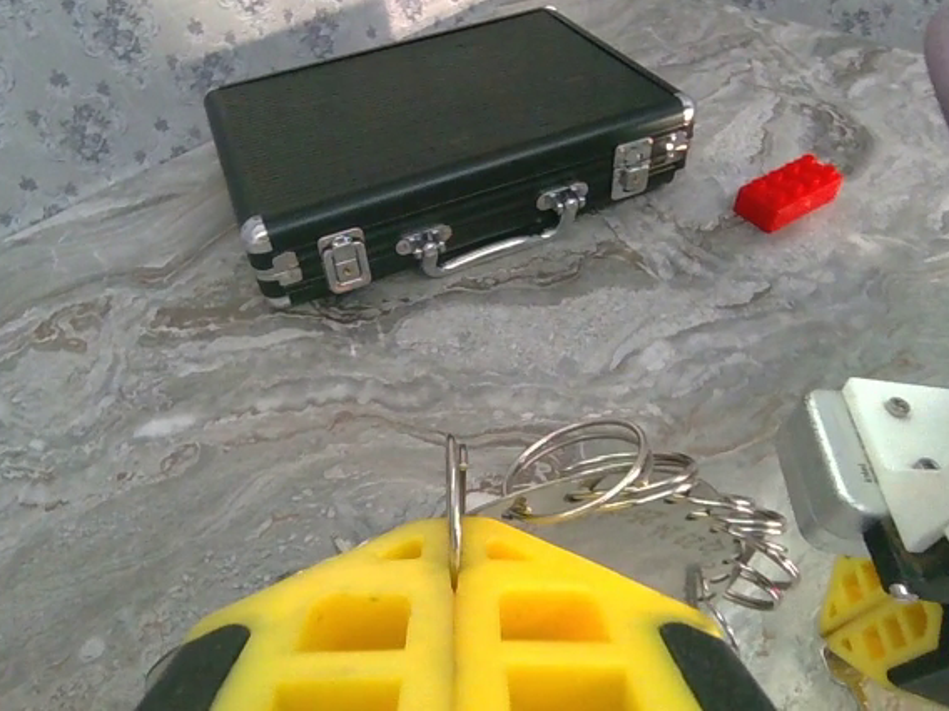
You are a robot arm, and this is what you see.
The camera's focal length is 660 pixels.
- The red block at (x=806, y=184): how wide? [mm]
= 34
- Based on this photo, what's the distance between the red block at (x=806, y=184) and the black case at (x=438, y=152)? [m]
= 0.24
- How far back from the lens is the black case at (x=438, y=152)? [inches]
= 16
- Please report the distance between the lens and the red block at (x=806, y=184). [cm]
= 42
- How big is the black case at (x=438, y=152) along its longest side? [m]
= 0.29
